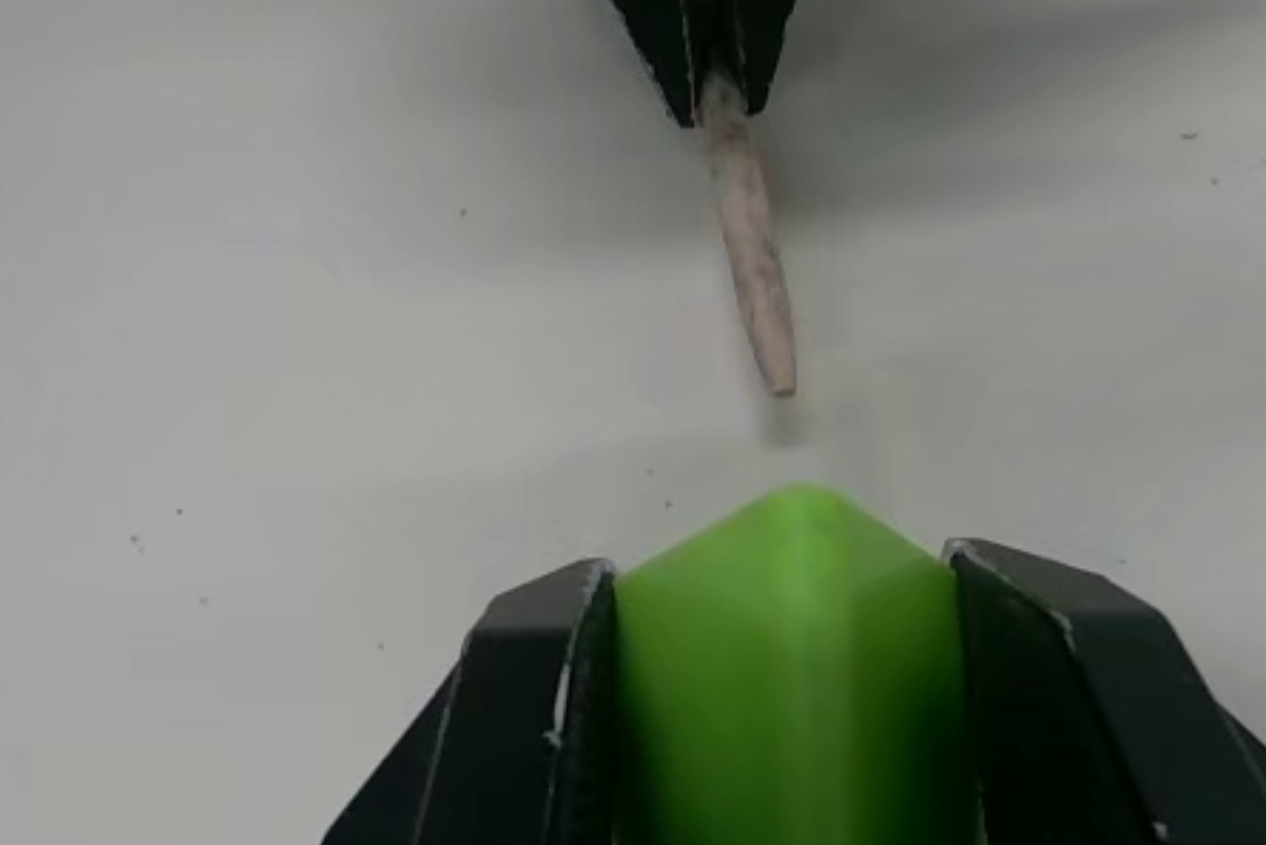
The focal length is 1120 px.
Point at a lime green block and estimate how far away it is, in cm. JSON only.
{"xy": [800, 758], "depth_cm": 7.8}
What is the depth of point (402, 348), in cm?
11.2
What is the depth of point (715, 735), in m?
0.083
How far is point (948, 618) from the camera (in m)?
0.090
